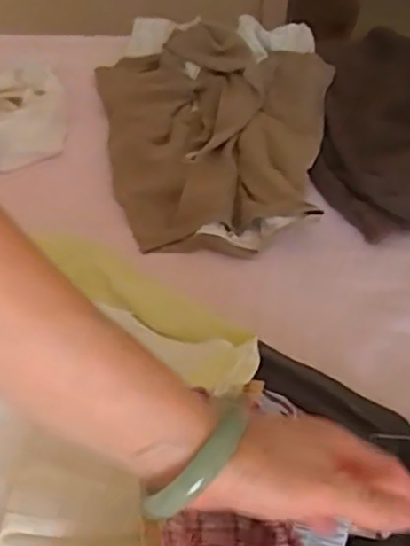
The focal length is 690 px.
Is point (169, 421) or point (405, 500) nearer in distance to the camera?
point (169, 421)

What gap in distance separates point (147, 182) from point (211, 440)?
455mm

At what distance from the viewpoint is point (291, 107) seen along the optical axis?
2.574ft

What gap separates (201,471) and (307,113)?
1.844 ft

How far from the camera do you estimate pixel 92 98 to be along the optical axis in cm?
79.0

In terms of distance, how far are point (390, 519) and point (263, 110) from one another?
1.747 ft

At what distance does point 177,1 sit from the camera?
4.361 feet

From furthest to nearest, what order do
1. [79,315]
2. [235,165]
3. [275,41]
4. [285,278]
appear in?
[275,41] → [235,165] → [285,278] → [79,315]

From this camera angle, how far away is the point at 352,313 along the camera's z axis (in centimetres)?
62.5

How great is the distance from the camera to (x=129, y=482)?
447mm

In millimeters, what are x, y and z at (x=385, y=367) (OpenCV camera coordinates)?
(154, 81, 586)

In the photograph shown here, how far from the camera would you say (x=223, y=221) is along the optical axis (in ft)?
2.201

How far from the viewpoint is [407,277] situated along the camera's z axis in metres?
0.657

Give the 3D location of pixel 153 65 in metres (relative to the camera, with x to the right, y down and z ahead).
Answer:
(-0.064, -0.257, 0.853)

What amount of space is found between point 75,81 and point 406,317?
1.520ft

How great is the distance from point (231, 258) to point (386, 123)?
0.905 ft

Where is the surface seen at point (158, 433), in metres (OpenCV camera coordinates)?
(-0.020, 0.069, 0.299)

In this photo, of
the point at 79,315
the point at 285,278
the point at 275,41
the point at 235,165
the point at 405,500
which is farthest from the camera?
the point at 275,41

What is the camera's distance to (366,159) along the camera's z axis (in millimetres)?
721

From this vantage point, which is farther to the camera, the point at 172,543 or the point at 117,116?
the point at 117,116

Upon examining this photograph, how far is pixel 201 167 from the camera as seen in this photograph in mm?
719

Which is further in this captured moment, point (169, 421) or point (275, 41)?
point (275, 41)

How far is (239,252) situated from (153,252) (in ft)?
0.274
